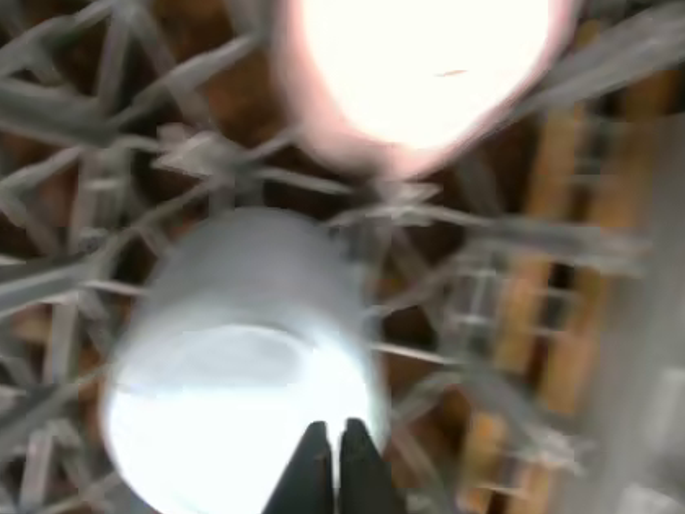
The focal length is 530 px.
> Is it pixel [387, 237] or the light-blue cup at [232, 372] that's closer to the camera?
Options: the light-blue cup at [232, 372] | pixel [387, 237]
the light-blue cup at [232, 372]
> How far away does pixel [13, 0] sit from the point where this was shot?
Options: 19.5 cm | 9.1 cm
19.5 cm
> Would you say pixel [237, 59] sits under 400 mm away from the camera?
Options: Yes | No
Yes
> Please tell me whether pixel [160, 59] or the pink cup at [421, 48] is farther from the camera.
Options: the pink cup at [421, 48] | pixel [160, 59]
pixel [160, 59]
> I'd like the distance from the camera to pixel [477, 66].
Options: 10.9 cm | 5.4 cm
10.9 cm
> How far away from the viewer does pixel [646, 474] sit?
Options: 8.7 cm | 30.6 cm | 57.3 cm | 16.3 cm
16.3 cm
